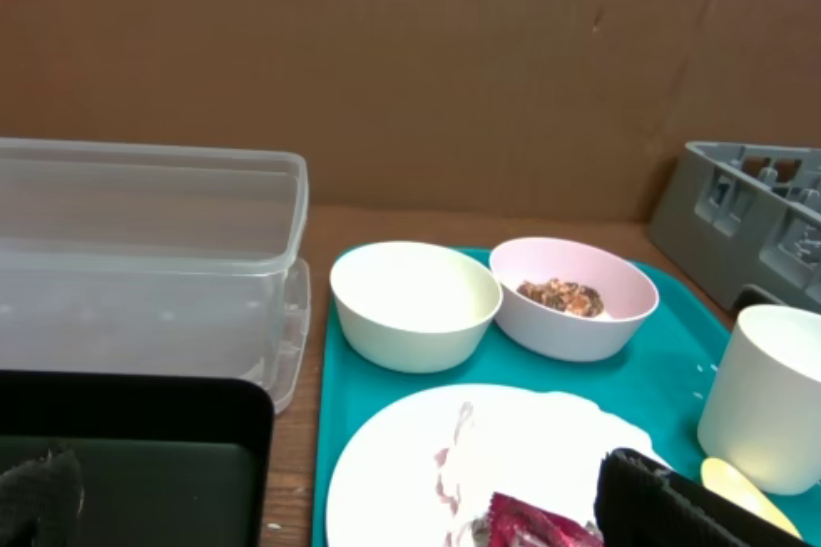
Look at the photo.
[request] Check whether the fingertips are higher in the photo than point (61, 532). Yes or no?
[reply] Yes
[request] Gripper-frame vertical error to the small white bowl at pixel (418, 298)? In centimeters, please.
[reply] Down 12.9 centimeters
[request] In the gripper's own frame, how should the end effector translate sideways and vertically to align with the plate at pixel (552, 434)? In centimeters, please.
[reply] Right 12.1 centimeters; down 14.3 centimeters
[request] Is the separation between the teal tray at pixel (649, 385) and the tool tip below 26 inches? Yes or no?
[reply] Yes
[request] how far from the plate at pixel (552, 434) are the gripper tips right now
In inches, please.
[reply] Approximately 9.9 inches
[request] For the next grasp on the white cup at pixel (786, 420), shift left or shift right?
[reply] Right
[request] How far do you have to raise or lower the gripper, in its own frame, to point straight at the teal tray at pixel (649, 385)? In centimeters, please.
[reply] Down 15.7 centimeters
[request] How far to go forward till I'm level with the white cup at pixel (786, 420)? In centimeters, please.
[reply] Approximately 14.0 centimeters
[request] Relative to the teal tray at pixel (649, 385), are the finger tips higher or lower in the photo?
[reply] Lower
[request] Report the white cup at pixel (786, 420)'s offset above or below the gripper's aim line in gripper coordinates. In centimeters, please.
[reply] Down 11.0 centimeters
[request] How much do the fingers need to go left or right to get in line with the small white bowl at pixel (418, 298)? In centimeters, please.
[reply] Right 6.1 centimeters
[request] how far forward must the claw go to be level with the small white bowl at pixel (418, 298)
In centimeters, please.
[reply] Approximately 30.4 centimeters
